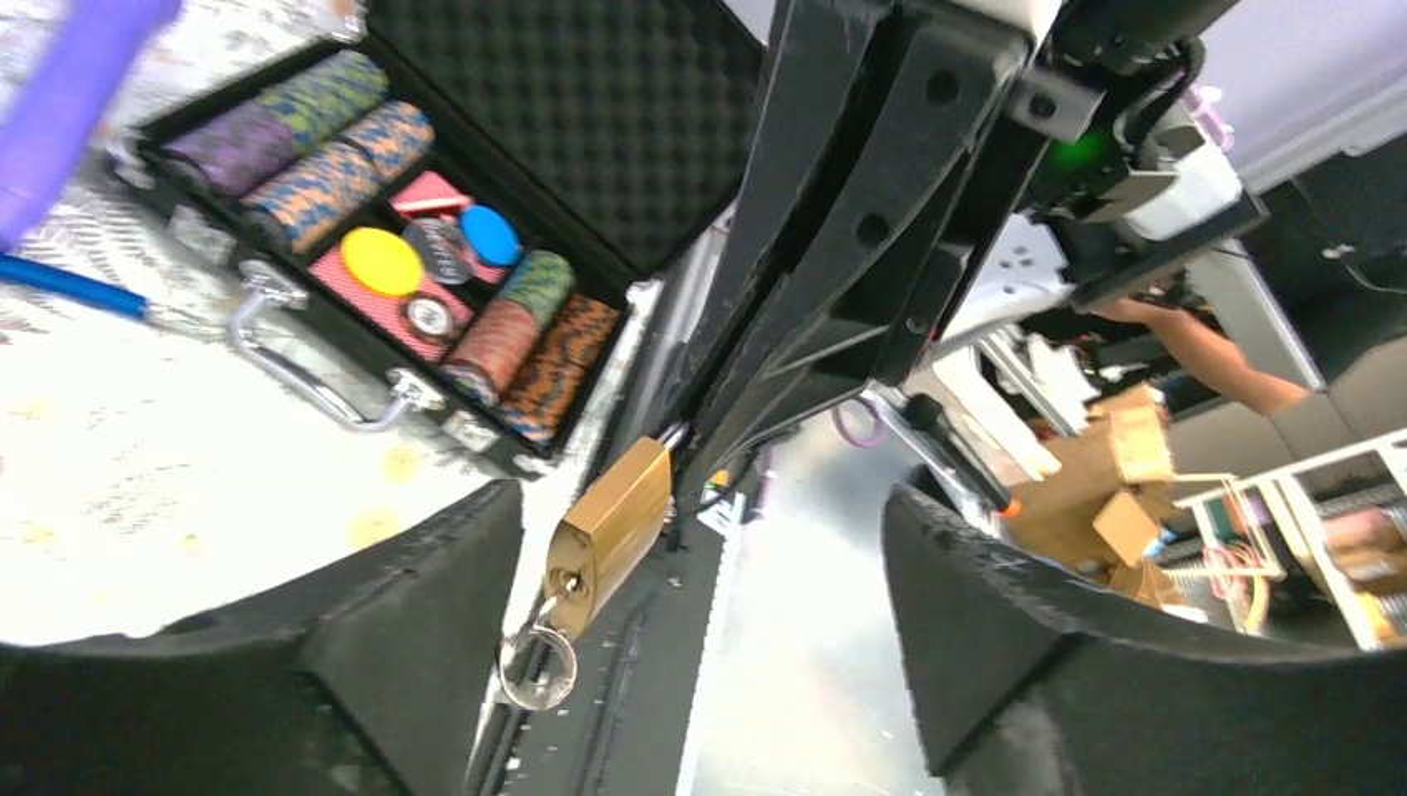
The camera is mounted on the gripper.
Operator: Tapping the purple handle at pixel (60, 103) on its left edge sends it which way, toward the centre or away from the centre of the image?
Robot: toward the centre
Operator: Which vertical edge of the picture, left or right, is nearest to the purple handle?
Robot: left
